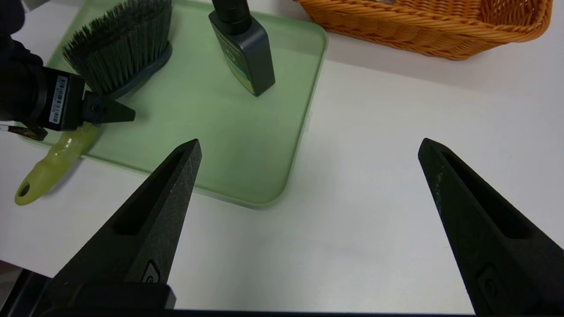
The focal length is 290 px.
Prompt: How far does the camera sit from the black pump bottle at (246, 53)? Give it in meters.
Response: 0.294m

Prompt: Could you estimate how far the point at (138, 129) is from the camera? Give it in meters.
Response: 0.378m

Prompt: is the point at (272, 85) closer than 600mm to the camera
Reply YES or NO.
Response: YES

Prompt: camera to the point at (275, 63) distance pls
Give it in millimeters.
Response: 397mm

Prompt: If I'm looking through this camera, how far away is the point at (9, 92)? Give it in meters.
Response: 0.223m

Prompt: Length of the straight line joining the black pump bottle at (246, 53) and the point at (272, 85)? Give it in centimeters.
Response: 9.3cm

